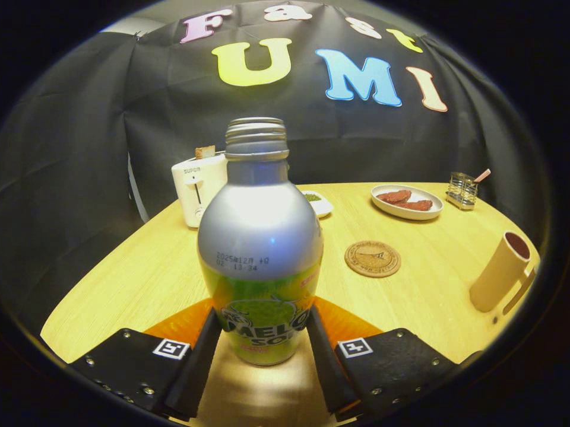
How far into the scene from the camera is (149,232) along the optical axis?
383 mm

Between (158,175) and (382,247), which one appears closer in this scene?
(382,247)

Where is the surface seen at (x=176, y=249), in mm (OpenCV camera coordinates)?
(-199, 76, 311)

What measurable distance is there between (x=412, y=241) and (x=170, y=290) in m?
0.396

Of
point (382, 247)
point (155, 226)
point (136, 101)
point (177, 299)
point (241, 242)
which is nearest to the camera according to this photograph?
point (241, 242)

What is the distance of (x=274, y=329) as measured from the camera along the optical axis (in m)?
0.092

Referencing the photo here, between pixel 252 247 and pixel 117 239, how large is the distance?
34.73 inches

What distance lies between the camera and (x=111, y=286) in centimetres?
20.9

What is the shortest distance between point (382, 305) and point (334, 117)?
0.659 m

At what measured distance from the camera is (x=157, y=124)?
571 millimetres

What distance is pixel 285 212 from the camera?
0.262 ft

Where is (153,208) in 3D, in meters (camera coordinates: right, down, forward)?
(-0.596, -0.033, 0.744)

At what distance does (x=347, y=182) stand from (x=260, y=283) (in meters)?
0.690

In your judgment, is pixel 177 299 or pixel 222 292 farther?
pixel 177 299

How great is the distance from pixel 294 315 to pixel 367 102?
0.782 metres

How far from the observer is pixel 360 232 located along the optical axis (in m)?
0.339

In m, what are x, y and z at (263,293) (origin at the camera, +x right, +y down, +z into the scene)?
(-0.009, 0.040, 0.078)

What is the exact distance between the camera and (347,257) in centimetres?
26.5

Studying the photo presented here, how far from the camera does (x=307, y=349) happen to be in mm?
138

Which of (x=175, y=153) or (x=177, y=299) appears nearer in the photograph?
(x=177, y=299)

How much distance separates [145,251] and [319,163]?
2.005 ft

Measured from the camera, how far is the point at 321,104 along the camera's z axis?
57.6 centimetres

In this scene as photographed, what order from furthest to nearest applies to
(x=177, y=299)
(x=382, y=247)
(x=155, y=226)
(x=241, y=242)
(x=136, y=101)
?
(x=136, y=101) → (x=155, y=226) → (x=382, y=247) → (x=177, y=299) → (x=241, y=242)
